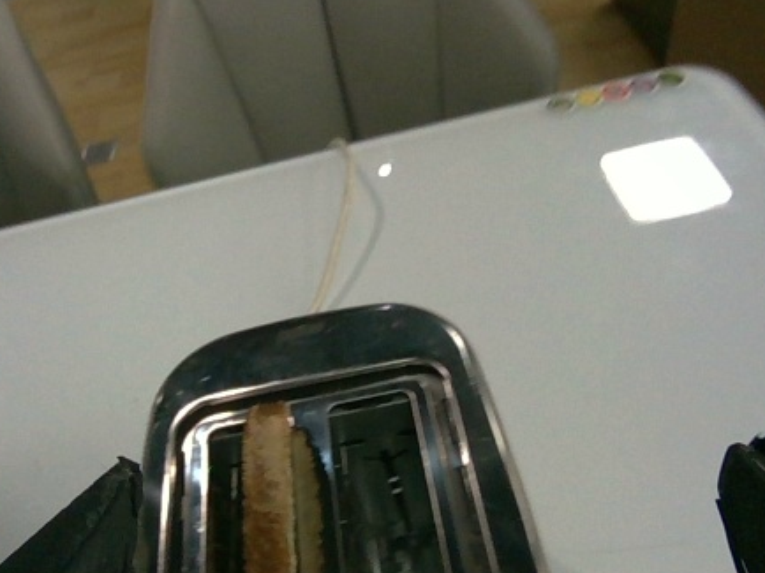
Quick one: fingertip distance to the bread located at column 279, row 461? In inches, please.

About 5.9 in.

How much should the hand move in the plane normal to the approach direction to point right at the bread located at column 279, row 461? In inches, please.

1.2 in to the left, 3.9 in down.

